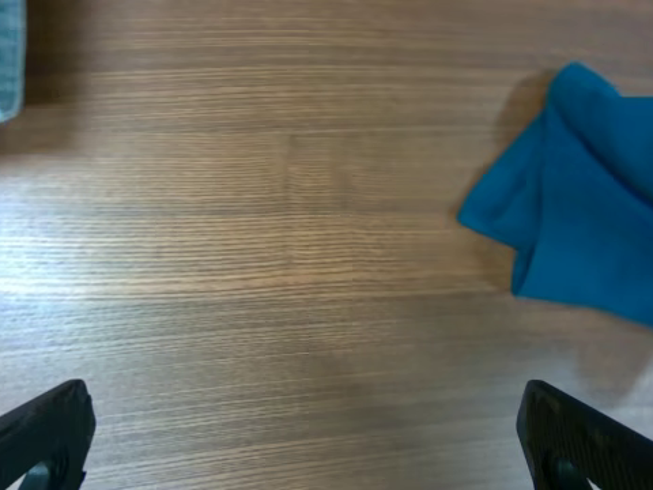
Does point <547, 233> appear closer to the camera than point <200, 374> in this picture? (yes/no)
no
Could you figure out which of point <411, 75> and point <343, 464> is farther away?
point <411, 75>
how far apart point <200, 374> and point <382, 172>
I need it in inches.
6.5 inches
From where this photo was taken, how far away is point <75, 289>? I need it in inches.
9.5 inches
